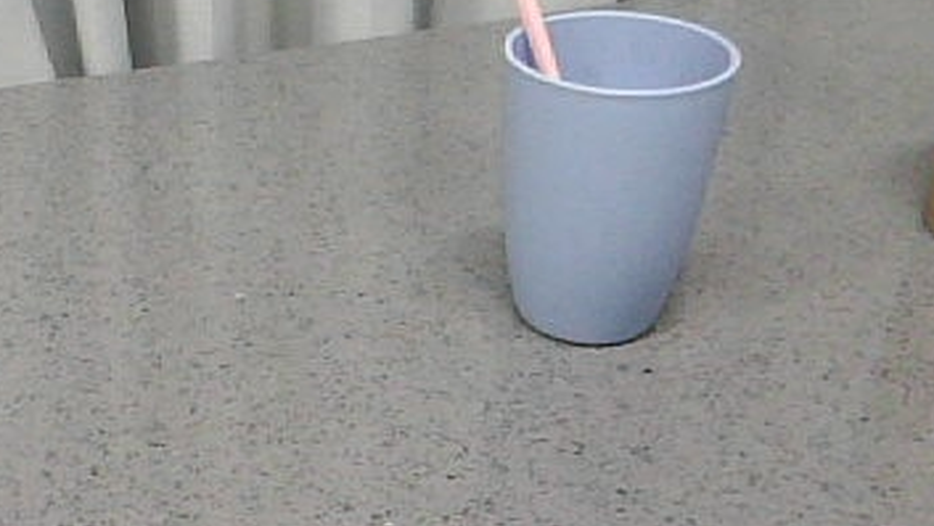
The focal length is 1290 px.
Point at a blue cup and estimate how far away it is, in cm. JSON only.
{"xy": [609, 146], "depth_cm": 42.5}
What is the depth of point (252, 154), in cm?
63.0
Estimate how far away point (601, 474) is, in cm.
42.1
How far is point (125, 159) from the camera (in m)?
0.630
